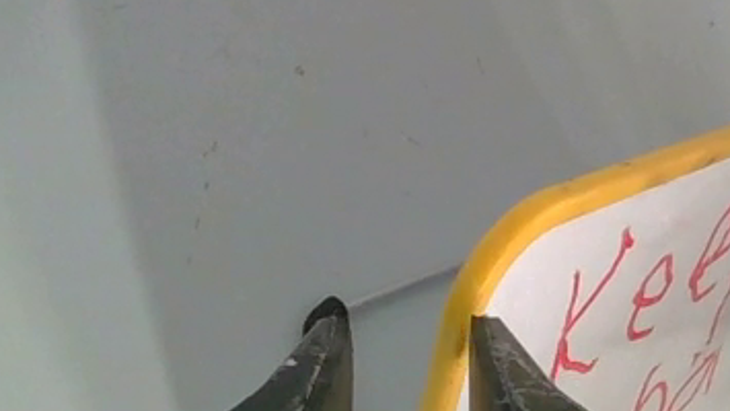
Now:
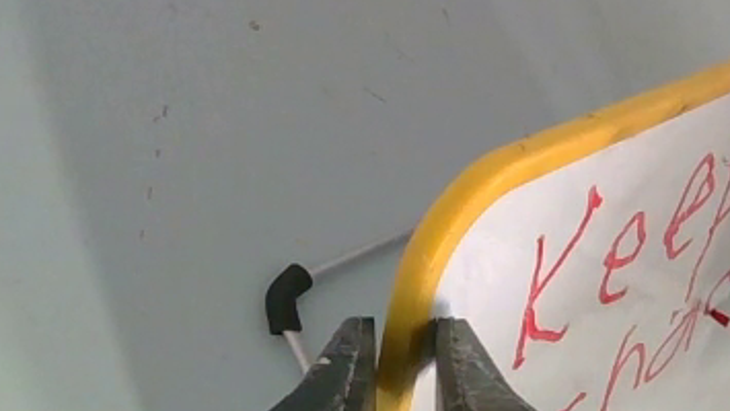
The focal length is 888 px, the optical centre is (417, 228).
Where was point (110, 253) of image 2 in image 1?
[159, 278]
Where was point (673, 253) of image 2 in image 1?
[697, 296]
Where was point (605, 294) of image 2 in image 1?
[633, 331]
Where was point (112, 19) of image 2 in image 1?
[169, 61]
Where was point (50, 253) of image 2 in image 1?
[104, 275]
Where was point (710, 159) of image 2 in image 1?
out of view
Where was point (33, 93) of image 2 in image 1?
[96, 127]
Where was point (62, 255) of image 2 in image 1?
[115, 278]
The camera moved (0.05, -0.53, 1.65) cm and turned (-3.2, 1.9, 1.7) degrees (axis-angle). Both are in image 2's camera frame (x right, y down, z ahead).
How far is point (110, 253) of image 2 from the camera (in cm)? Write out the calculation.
Same point in image 1: (159, 278)
Lens distortion: small
With the camera's turn undone = (159, 278) rotated by (3.2, -1.9, -1.7) degrees = (128, 237)
Disparity in x = 128 - 110 = 18 px
Pixels from centre = 128 - 417 = -289 px
Depth = (focal length * move right - pixels from centre * move ahead) / disparity = (888 * 0.05 - (-289) * 1.65) / 18 = (44.4 - (-476.85)) / 18 = 521.25 / 18 = 29.0 cm
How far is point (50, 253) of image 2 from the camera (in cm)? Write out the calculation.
Same point in image 1: (104, 275)
Lens distortion: small
With the camera's turn undone = (104, 275) rotated by (3.2, -1.9, -1.7) degrees = (72, 235)
Disparity in x = 72 - 50 = 22 px
Pixels from centre = 72 - 417 = -345 px
Depth = (focal length * move right - pixels from centre * move ahead) / disparity = (888 * 0.05 - (-345) * 1.65) / 22 = (44.4 - (-569.25)) / 22 = 613.65 / 22 = 27.9 cm
